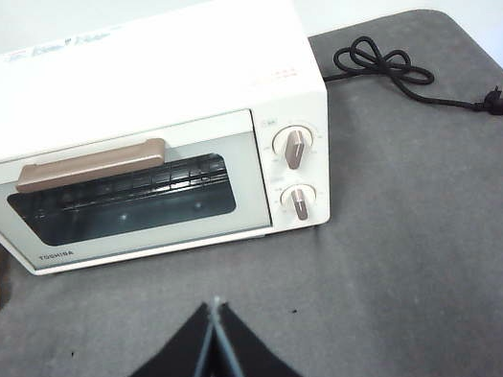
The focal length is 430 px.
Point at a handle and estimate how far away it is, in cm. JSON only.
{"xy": [143, 155], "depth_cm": 36.4}
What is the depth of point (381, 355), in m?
0.409
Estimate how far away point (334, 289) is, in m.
0.462
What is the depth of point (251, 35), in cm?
42.3
